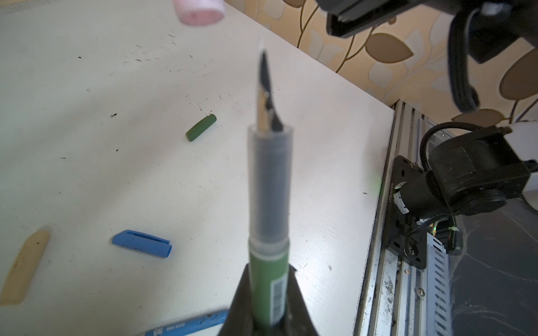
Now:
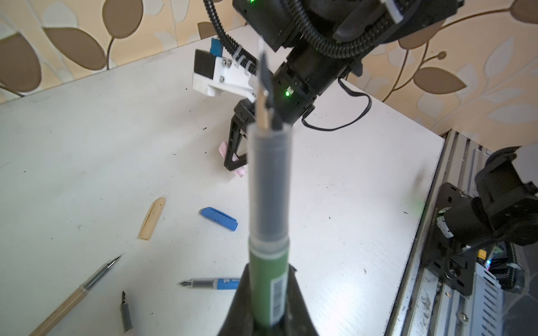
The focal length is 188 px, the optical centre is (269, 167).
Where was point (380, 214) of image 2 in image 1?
[342, 199]
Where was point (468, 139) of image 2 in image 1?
[413, 108]
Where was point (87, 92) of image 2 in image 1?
out of view
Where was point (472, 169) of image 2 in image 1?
[418, 139]
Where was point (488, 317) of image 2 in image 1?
[439, 284]
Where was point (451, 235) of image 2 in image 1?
[407, 211]
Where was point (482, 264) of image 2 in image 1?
[431, 231]
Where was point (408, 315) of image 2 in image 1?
[374, 304]
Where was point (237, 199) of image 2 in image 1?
[171, 210]
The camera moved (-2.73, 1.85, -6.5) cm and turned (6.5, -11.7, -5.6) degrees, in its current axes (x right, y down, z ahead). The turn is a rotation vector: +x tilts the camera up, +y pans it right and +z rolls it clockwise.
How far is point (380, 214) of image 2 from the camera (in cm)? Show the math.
Same point in image 1: (342, 199)
Lens distortion: small
Corrected for the turn = (342, 199) rotated by (-6.5, 11.7, 5.6) degrees = (389, 237)
Parallax in y = 237 − 214 = 23 px
Pixels from centre = 237 − 167 = 70 px
Depth = (focal length × move down − pixels from centre × move ahead) / parallax = (188 × 1.85 − 70 × (-6.5)) / 23 = (347.8 − (-455)) / 23 = 802.8 / 23 = 34.9 cm
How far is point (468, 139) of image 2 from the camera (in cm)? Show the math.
Same point in image 1: (413, 108)
Lens distortion: small
Corrected for the turn = (413, 108) rotated by (-6.5, 11.7, 5.6) degrees = (486, 140)
Parallax in x = 486 − 468 = 18 px
Pixels from centre = 486 − 269 = 217 px
Depth = (focal length × move right − pixels from centre × move ahead) / parallax = (188 × (-2.73) − 217 × (-6.5)) / 18 = (-513.24 − (-1410.5)) / 18 = 897.26 / 18 = 49.8 cm
